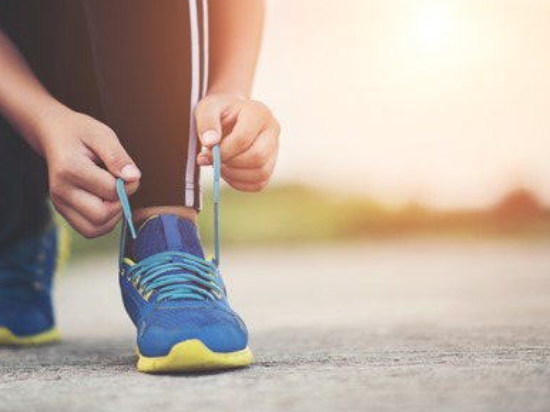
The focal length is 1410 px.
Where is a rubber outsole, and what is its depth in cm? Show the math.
Pixel: (193, 359)
Edge pixels: (137, 362), (252, 357)
Span in pixels = sqrt((252 - 137)^2 + (362 - 357)^2) = 115 px
Actual span ≈ 9.4 cm
Depth = focal length * actual span / span in pixels = 1410 * 9.4 / 115 = 115.3 cm
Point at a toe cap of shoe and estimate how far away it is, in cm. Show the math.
Pixel: (191, 328)
Edge pixels: (138, 331), (245, 328)
Span in pixels = sqrt((245 - 138)^2 + (331 - 328)^2) = 107 px
Actual span ≈ 8.7 cm
Depth = focal length * actual span / span in pixels = 1410 * 8.7 / 107 = 114.6 cm
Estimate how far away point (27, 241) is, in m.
1.55
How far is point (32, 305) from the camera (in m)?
1.50
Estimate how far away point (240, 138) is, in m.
1.19
